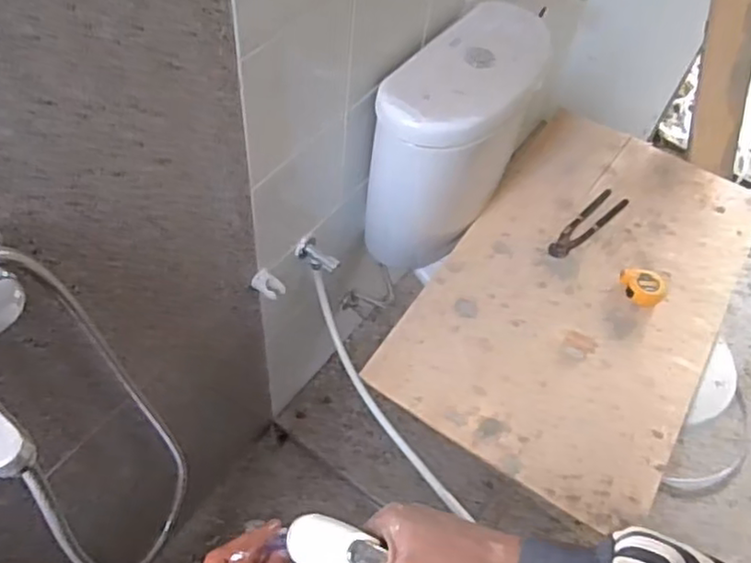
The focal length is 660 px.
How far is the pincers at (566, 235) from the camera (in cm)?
126.2
